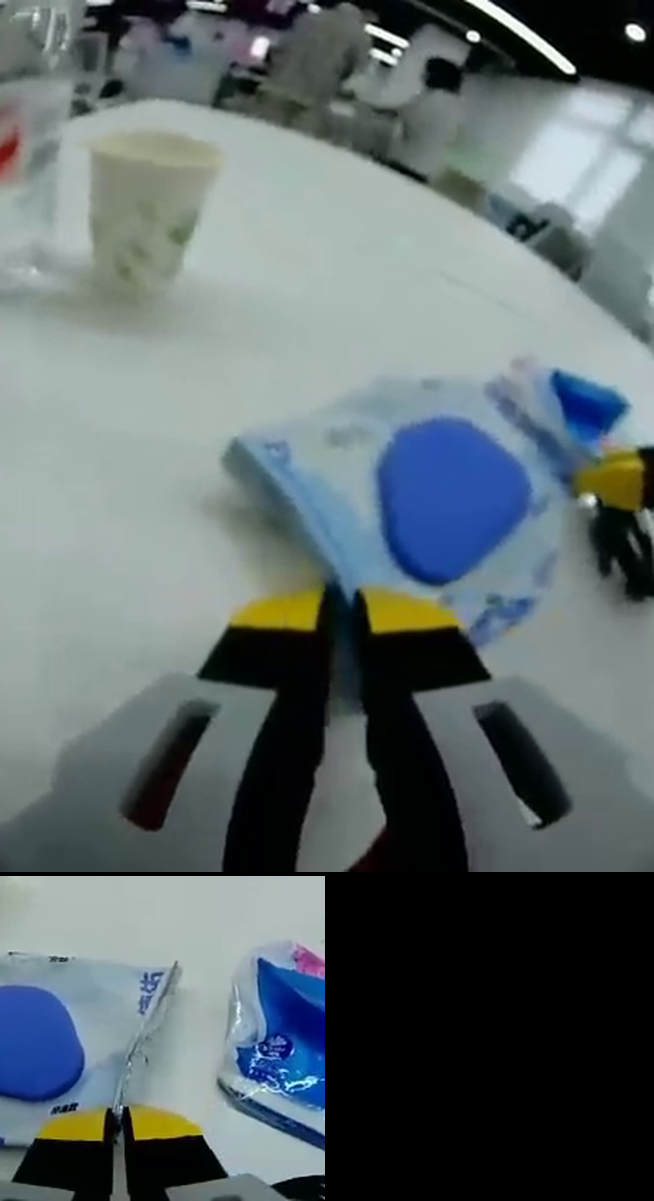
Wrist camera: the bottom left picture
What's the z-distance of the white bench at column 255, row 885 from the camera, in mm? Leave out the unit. 221
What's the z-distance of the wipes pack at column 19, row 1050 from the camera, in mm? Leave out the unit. 157
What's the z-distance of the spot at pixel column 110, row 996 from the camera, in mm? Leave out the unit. 173
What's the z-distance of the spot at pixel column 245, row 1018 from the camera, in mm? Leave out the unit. 147
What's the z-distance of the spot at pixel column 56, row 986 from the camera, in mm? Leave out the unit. 177
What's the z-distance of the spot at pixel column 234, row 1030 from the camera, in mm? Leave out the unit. 150
